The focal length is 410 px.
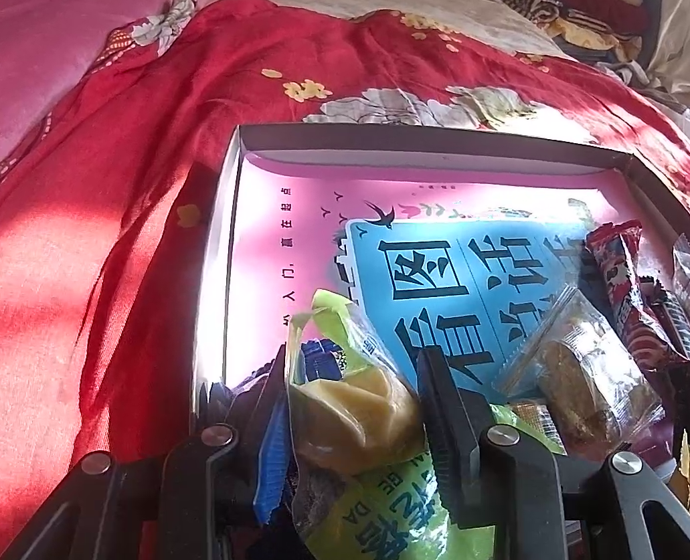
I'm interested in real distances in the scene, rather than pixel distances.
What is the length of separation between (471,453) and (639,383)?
0.105 metres

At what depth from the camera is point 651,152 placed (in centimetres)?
36.7

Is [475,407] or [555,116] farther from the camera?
[555,116]

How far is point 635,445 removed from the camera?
0.137m

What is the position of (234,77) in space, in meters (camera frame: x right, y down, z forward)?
(-0.093, -0.166, 0.304)

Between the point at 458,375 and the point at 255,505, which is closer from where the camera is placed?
the point at 255,505

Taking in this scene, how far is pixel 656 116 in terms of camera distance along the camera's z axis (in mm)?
431

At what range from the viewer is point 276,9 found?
1.520ft

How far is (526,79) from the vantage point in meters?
0.437

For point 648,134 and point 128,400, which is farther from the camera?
point 648,134

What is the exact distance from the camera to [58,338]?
0.147 m

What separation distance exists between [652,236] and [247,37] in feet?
1.380

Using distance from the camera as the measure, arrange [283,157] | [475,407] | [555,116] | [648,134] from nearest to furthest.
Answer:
1. [475,407]
2. [283,157]
3. [555,116]
4. [648,134]

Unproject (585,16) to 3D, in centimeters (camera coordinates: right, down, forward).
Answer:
(96.1, -104.3, 119.3)

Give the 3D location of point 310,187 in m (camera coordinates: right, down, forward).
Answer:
(-0.020, -0.052, 0.229)

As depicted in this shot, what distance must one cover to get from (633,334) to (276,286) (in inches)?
6.59

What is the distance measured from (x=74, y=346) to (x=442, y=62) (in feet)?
1.481

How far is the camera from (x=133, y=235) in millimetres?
184

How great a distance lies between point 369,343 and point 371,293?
8.0 cm

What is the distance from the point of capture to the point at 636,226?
189 mm

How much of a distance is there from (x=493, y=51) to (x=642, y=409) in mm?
522

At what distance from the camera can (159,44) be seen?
1.101 ft

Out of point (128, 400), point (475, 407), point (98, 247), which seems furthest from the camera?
point (98, 247)
